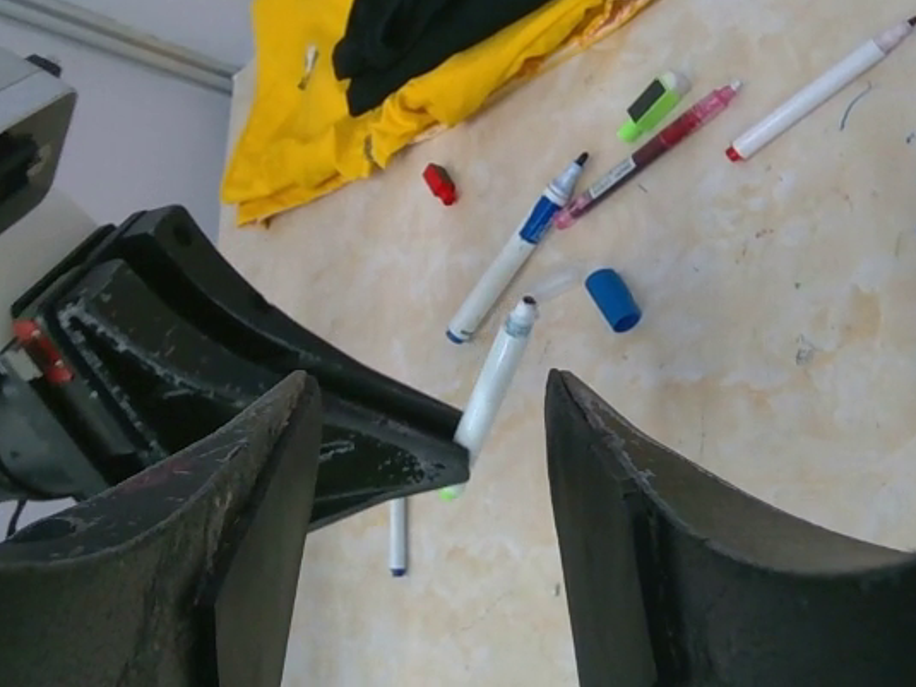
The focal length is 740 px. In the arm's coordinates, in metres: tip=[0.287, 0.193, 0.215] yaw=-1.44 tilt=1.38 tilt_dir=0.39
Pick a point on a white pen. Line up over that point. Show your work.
White pen: pixel (867, 55)
Where the gripper would land: (880, 472)
Offset right in the image ≈ 0.033 m
Offset up in the image ≈ 0.156 m
Image right, in the arm's axes = (cos(yaw), sin(yaw)) = (cos(-1.44), sin(-1.44)) = (0.130, -0.991)
Image up, in the arm's axes = (-sin(yaw), cos(yaw)) = (0.991, 0.130)
Move = offset right · image right + offset up · image up = 0.033 · (0.130, -0.991) + 0.156 · (0.991, 0.130) = (0.159, -0.012) m
Target = tip + move = (0.287, 0.193) + (0.159, -0.012) = (0.446, 0.181) m
Length of the move = √(0.159² + (-0.012)²) = 0.159 m
Lined up already (within 0.02 m)? 0.159 ≥ 0.02, so no
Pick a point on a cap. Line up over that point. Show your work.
Cap: pixel (605, 286)
Where the gripper would land: (880, 472)
Offset right in the image ≈ -0.103 m
Offset up in the image ≈ 0.099 m
Image right, in the arm's axes = (cos(yaw), sin(yaw)) = (cos(-1.44), sin(-1.44)) = (0.130, -0.991)
Image up, in the arm's axes = (-sin(yaw), cos(yaw)) = (0.991, 0.130)
Move = offset right · image right + offset up · image up = -0.103 · (0.130, -0.991) + 0.099 · (0.991, 0.130) = (0.085, 0.115) m
Target = tip + move = (0.287, 0.193) + (0.085, 0.115) = (0.372, 0.308) m
Length of the move = √(0.085² + 0.115²) = 0.143 m
Lined up already (within 0.02 m)? 0.143 ≥ 0.02, so no
